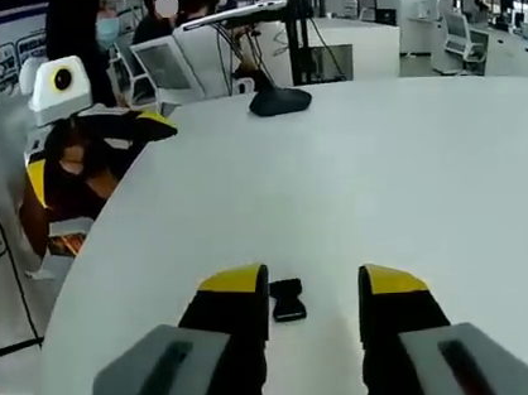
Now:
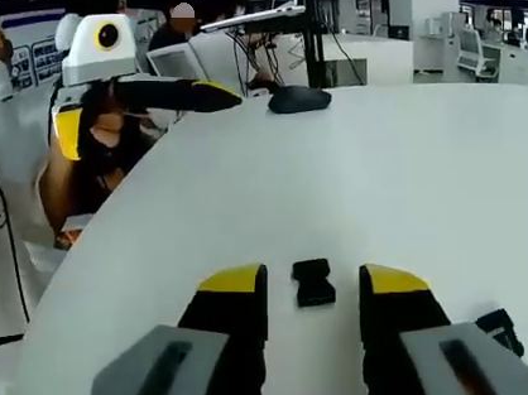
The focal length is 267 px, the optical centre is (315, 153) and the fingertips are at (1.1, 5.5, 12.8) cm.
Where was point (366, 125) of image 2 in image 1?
[349, 129]
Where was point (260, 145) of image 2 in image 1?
[245, 149]
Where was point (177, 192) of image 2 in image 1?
[168, 203]
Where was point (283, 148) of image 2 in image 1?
[267, 151]
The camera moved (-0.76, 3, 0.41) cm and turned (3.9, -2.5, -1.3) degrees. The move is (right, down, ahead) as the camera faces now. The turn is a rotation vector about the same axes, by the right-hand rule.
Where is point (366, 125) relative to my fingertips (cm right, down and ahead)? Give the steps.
Same point in image 1: (349, 129)
Lens distortion: small
With the camera's turn undone = (349, 129) rotated by (-3.9, 2.5, 1.3) degrees = (361, 148)
Parallax in y = 148 - 125 = 23 px
Pixels from centre = 148 - 153 = -5 px
Depth = (focal length · move down - pixels from centre · move ahead) / parallax = (267 · 3 - (-5) · 0.41) / 23 = (801 - (-2.05)) / 23 = 803.05 / 23 = 34.9 cm
Right of the camera ≈ 6.9 cm
Down from the camera ≈ -3.7 cm
Offset = (right, down, depth) - fingertips = (6.9, -3.7, 34.9) - (1.1, 5.5, 12.8) = (5.8, -9.2, 22.1) cm
Is that point where the fingertips would close? no
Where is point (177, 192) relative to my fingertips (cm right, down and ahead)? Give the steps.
Same point in image 1: (168, 203)
Lens distortion: too large to triangulate
Depth by eye ≈ 23.2 cm
Right of the camera ≈ -13.3 cm
Down from the camera ≈ 3.8 cm
Offset = (right, down, depth) - fingertips = (-13.3, 3.8, 23.2) - (1.1, 5.5, 12.8) = (-14.4, -1.7, 10.4) cm
Is that point where the fingertips would close? no
